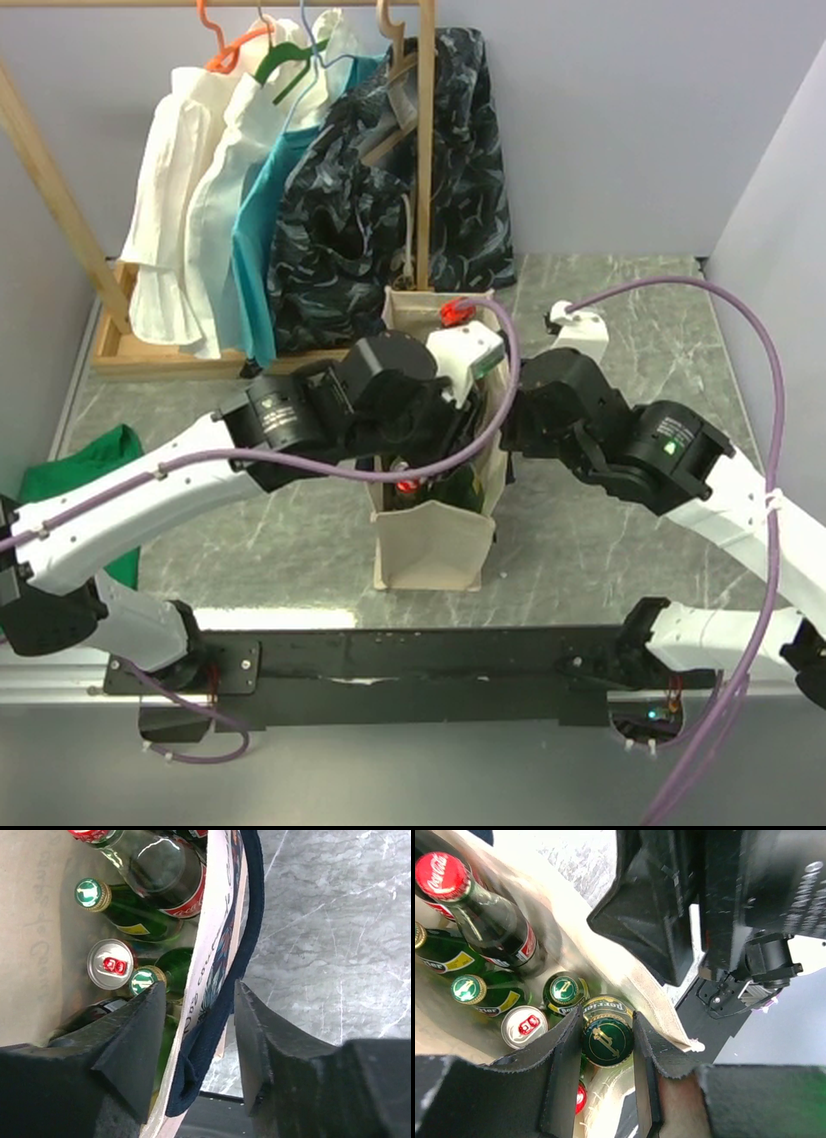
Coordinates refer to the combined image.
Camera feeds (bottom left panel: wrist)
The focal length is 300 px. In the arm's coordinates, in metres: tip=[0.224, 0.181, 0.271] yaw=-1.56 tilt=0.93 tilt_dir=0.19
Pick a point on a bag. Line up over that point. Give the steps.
Bag: at (23, 908)
Spot straight below the gripper: (253, 972)
Error right in the picture: about -0.172 m
Error up in the picture: about 0.060 m
Picture right, in the arm's axes = (cos(yaw), sin(yaw)) = (cos(-1.56), sin(-1.56)) = (0.011, -1.000)
Picture up, in the arm's axes = (-sin(yaw), cos(yaw)) = (1.000, 0.011)
Move = error right * picture right + error up * picture up = -0.172 * (0.011, -1.000) + 0.060 * (1.000, 0.011) = (0.058, 0.173) m
Goal = tip + move = (0.224, 0.181) + (0.058, 0.173) = (0.282, 0.354) m
Distance to move = sqrt(0.058^2 + 0.173^2) = 0.182 m
Lined up before moving (within 0.02 m)? 0.182 >= 0.02, so no
